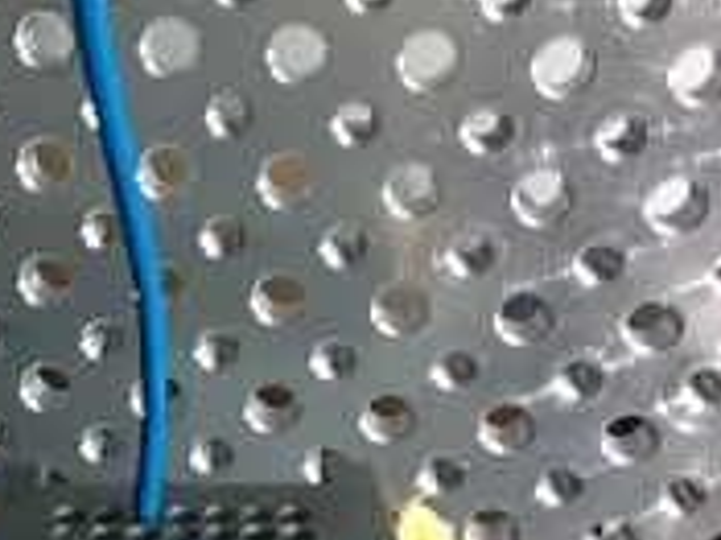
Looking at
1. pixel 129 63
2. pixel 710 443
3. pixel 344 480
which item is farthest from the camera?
pixel 710 443

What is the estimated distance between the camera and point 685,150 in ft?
0.67

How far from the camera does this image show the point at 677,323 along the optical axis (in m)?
0.21

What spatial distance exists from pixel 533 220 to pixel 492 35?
0.099 feet

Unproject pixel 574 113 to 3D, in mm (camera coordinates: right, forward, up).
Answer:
(32, 202, 24)

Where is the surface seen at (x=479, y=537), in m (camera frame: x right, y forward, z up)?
(0.021, 0.226, -0.048)

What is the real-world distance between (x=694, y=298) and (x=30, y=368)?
111 millimetres

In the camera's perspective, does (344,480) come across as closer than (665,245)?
Yes

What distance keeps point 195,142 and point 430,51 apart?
0.128ft

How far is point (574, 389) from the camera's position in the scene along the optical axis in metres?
0.22

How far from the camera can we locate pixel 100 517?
4.78 inches

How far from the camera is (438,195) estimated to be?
206 mm

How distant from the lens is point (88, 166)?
0.662 ft

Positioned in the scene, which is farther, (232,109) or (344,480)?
(232,109)

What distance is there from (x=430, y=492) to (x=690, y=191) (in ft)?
0.21

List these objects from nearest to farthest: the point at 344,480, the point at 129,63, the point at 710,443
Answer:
the point at 344,480, the point at 129,63, the point at 710,443

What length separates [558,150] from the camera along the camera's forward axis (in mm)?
204

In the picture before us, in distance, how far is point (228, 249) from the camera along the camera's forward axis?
20.9 centimetres

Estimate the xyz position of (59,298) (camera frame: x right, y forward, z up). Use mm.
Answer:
(-51, 209, -5)

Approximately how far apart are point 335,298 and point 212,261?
22 millimetres

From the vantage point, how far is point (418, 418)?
0.22 meters

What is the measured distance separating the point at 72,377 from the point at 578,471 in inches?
3.52
